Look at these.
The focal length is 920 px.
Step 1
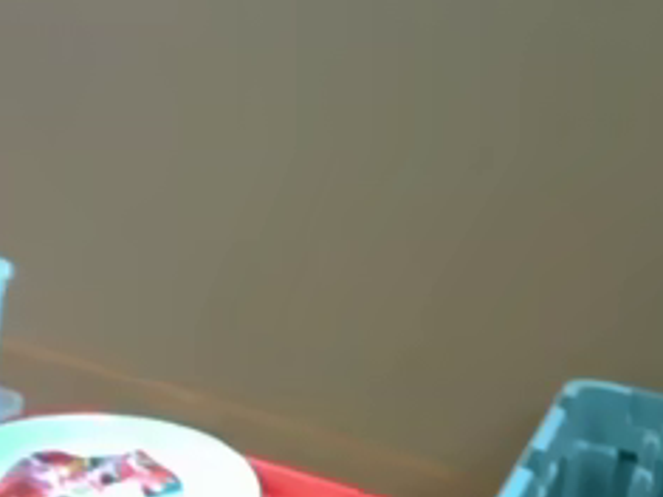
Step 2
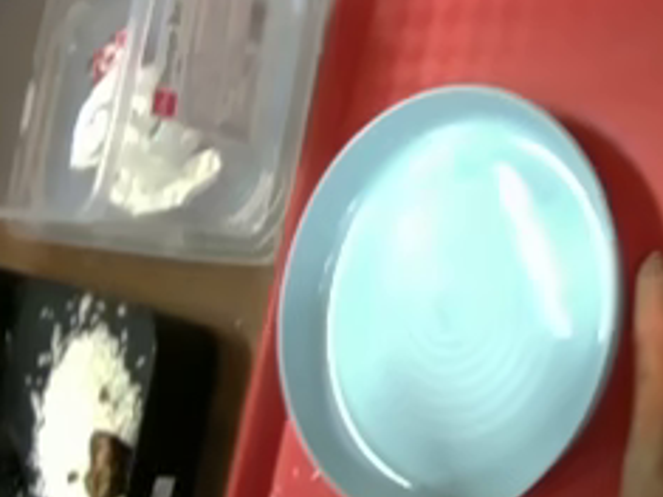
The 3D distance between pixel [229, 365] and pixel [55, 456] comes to 17.4 centimetres.
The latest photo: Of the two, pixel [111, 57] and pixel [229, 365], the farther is pixel [111, 57].
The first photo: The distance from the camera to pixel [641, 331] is 58.9 centimetres.
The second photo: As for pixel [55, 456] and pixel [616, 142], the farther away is pixel [55, 456].
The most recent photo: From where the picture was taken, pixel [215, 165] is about 46.6 centimetres away.
